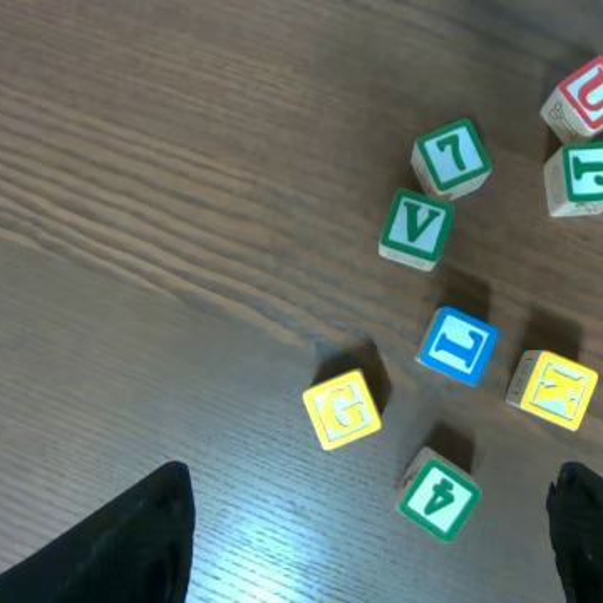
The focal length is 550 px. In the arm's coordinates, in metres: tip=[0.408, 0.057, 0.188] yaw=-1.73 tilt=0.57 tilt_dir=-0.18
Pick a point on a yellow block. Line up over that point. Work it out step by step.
Yellow block: at (342, 411)
Spot straight below the gripper: (358, 412)
Offset right in the picture ≈ -0.008 m
Offset up in the picture ≈ 0.001 m
Picture right, in the arm's axes = (cos(yaw), sin(yaw)) = (cos(-1.73), sin(-1.73)) = (-0.159, -0.987)
Picture up, in the arm's axes = (-sin(yaw), cos(yaw)) = (0.987, -0.159)
Move = offset right × picture right + offset up × picture up = -0.008 × (-0.159, -0.987) + 0.001 × (0.987, -0.159) = (0.002, 0.008) m
New position = tip + move = (0.408, 0.057) + (0.002, 0.008) = (0.410, 0.065) m
Length of the move = √(0.002² + 0.008²) = 0.008 m
Lined up before moving (within 0.02 m)? 0.008 < 0.02, so yes
